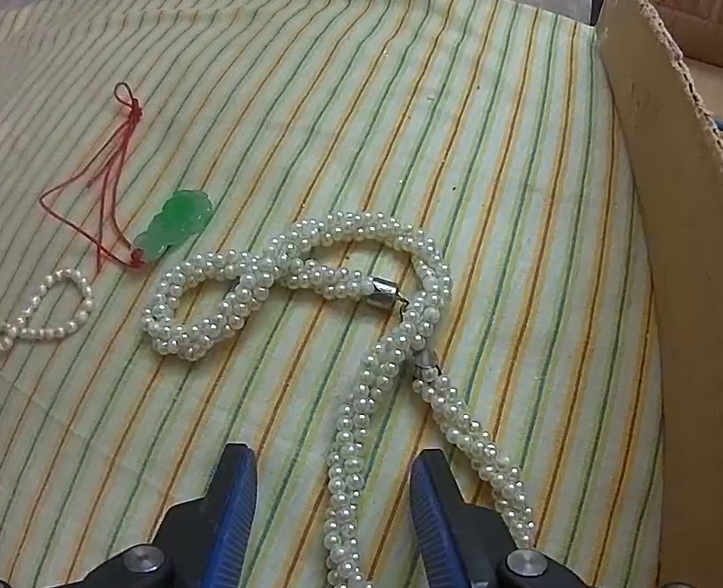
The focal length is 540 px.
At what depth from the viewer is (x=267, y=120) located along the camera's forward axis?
0.184m

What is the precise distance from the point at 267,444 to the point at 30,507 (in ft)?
0.246

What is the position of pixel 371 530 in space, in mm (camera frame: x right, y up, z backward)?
(3, -57, -122)

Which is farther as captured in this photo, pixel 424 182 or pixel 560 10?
pixel 560 10

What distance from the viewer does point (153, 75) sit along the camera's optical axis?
20.2 centimetres

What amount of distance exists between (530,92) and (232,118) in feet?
0.365

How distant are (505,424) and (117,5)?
0.883 ft

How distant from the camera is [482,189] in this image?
0.545 ft

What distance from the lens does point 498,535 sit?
0.084 m

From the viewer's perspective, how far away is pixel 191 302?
0.151m

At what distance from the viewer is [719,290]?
9.4cm

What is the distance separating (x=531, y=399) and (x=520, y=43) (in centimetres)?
15.0

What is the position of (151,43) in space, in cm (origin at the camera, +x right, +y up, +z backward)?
(-9.4, 11.6, -21.3)

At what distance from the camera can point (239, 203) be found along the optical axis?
0.168 meters

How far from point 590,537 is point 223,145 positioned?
169 mm

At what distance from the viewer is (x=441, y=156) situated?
0.568 feet

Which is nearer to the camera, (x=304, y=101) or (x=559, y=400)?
(x=559, y=400)

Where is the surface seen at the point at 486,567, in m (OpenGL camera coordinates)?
(0.020, -0.042, -0.074)

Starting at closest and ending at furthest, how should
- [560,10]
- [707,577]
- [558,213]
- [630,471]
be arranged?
[707,577]
[630,471]
[558,213]
[560,10]

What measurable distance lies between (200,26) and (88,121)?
7.0cm

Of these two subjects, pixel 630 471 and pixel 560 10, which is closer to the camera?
pixel 630 471

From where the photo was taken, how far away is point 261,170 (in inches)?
6.84

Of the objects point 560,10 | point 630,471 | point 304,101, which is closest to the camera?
point 630,471
